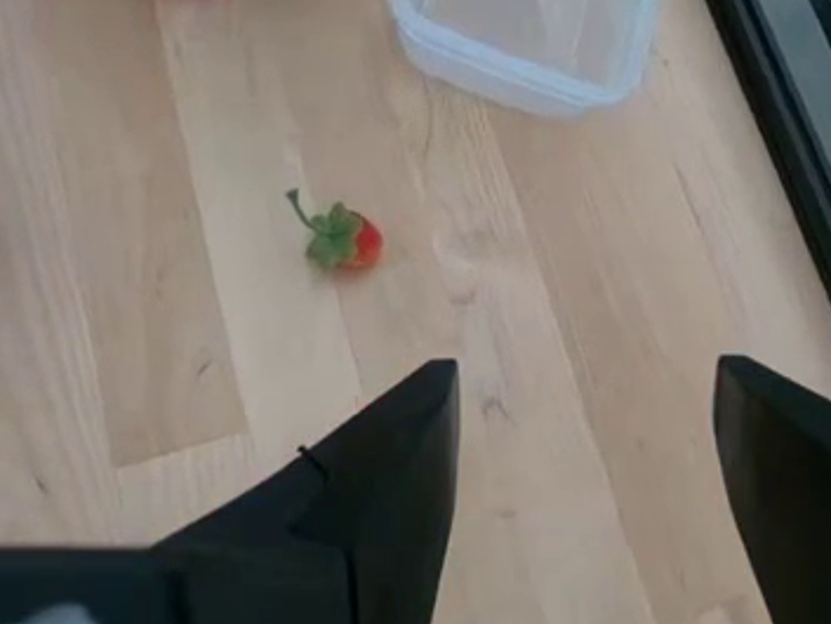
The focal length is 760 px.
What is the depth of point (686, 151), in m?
0.408
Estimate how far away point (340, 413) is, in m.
0.307
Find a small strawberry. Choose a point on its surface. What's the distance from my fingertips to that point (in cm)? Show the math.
Where the fingertips would meet: pixel (587, 389), depth ≈ 10.9 cm
Small strawberry: pixel (349, 239), depth ≈ 31.8 cm
Ahead = object depth - fingertip depth = 31.8 - 10.9 = 20.9 cm
Right of the fingertips ≈ -7.9 cm
Down from the fingertips ≈ -2.7 cm
Total distance = sqrt(ahead^2 + right^2 + down^2) = sqrt(20.9^2 + (-7.9)^2 + (-2.7)^2) = 22.5 cm
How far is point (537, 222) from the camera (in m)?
0.365
